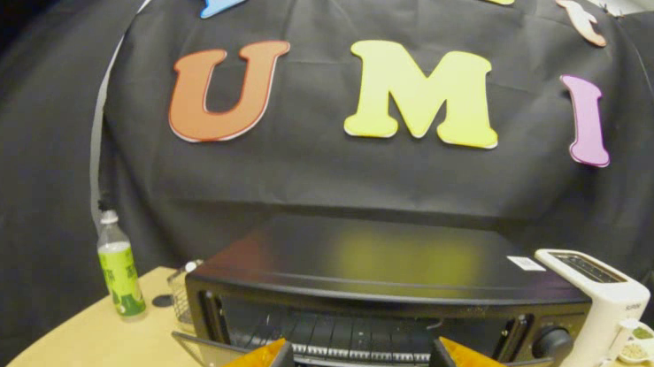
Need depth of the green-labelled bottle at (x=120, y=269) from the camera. 34.9 centimeters.
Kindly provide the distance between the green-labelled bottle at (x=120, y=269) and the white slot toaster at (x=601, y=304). 65.6 centimeters.
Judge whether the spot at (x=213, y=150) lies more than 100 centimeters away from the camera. No.
